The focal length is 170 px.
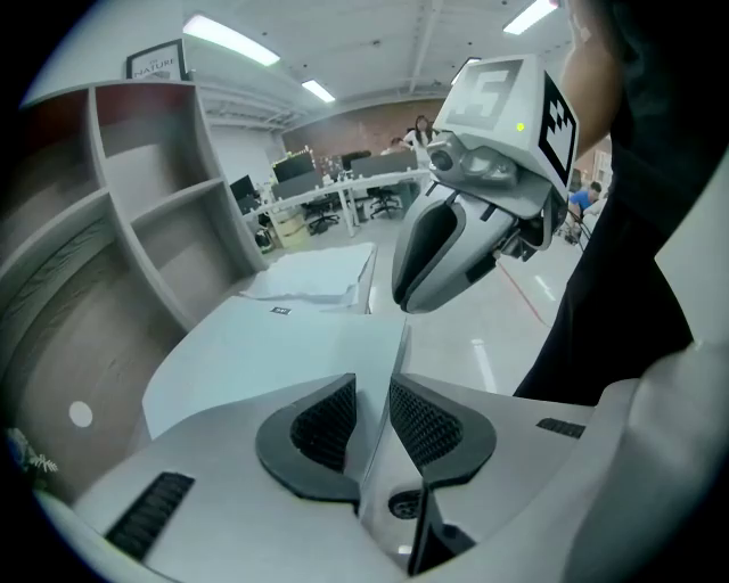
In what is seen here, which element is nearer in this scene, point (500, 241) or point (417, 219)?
point (500, 241)

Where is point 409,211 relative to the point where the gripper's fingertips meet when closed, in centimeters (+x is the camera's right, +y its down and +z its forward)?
(3.1, -13.0, 4.5)

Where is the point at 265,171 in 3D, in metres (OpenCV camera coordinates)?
(-2.484, -2.874, 3.289)

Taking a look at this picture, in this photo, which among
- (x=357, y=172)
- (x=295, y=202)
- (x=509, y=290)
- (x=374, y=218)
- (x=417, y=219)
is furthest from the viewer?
(x=374, y=218)

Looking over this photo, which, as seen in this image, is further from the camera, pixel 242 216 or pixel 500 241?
pixel 242 216

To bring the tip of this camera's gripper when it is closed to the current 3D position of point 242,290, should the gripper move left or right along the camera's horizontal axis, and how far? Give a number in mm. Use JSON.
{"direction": "left", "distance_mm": 347}

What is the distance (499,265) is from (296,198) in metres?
2.646

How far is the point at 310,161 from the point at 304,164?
0.314 ft

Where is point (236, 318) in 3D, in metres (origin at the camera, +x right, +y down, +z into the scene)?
(-0.196, 0.041, 0.216)

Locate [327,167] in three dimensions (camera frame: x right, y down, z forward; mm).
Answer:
(-577, -1697, 2052)

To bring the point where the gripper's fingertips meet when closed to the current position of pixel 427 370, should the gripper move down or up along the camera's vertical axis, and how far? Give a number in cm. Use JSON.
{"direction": "down", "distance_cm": 41.3}

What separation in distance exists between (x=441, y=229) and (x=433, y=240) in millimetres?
13

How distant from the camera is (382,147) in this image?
3634mm

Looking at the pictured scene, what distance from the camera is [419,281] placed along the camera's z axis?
12.7 cm

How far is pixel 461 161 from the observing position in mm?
93

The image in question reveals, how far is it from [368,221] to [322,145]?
2.829 metres

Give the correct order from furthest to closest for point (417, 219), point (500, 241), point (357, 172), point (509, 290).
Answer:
point (357, 172) → point (509, 290) → point (417, 219) → point (500, 241)

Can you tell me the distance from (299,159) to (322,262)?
7.855 ft

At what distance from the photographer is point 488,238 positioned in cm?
9.0

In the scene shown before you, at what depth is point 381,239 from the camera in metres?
2.333

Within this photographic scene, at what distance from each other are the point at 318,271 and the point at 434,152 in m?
0.326

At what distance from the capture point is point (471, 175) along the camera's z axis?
92 millimetres

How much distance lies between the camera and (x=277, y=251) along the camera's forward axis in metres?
2.814

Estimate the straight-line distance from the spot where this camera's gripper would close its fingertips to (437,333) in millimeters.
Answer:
1096

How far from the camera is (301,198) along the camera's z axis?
7.205 feet

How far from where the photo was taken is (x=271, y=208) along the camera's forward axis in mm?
2315

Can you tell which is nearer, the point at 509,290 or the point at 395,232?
the point at 509,290
